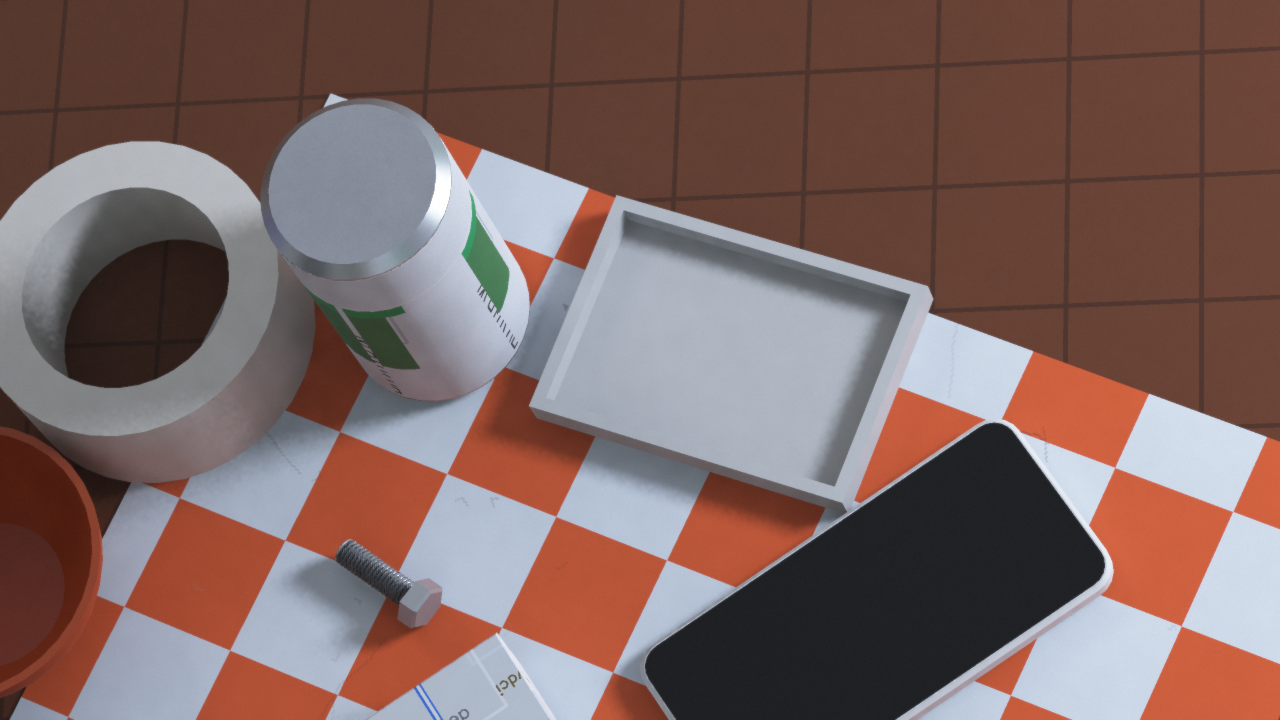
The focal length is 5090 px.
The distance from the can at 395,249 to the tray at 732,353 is 0.15 m.
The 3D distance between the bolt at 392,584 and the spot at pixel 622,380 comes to 0.11 m.
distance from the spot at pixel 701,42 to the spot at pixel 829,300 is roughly 0.12 m
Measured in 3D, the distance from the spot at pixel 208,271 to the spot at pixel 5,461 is 0.10 m.
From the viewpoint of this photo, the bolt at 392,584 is 1.76 m away.
